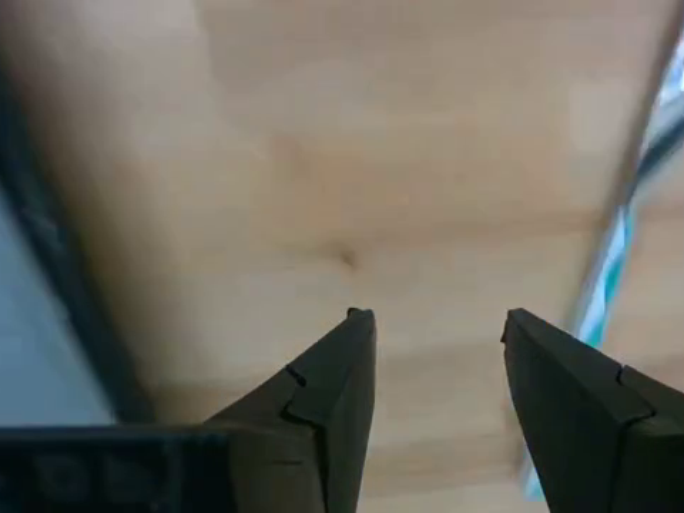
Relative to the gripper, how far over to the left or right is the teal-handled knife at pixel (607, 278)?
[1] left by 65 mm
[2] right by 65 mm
2
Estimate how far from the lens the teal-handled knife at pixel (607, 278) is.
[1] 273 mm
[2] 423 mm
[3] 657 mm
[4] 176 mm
4
